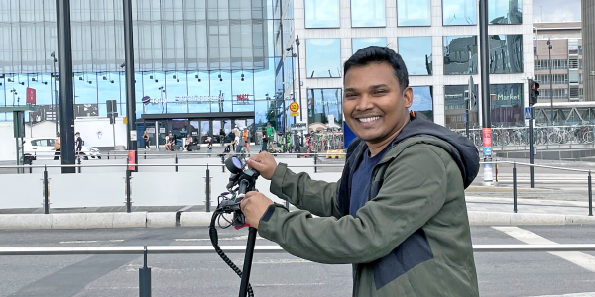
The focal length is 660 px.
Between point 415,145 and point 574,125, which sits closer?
point 415,145

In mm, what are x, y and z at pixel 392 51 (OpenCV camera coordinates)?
(314, -321, 2189)

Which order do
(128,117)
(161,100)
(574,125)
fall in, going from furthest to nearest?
(161,100) > (574,125) > (128,117)

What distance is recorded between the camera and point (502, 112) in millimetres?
44531

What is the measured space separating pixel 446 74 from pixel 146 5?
30.7 meters

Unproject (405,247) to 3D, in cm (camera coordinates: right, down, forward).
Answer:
(32, 30, 196)

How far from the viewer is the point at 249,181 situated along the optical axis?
7.41 ft

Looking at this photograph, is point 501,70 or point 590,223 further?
point 501,70

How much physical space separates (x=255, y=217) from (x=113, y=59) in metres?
63.0

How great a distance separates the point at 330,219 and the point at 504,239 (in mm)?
9176

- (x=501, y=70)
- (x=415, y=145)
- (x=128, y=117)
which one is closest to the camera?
(x=415, y=145)

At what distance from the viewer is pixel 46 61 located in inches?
2469

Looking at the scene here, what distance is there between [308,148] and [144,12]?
3206cm

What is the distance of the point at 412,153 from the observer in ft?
6.47

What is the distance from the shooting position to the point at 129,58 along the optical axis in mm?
18578

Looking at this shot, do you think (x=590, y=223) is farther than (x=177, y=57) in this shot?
No

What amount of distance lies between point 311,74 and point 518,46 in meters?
13.8

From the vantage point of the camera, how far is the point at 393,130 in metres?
2.23

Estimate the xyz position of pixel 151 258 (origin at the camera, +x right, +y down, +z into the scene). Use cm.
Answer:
(-74, 56, 332)

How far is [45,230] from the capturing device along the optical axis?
1219 centimetres

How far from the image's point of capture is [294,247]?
195cm

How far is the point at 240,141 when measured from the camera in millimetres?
34188

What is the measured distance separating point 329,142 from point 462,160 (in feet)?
110
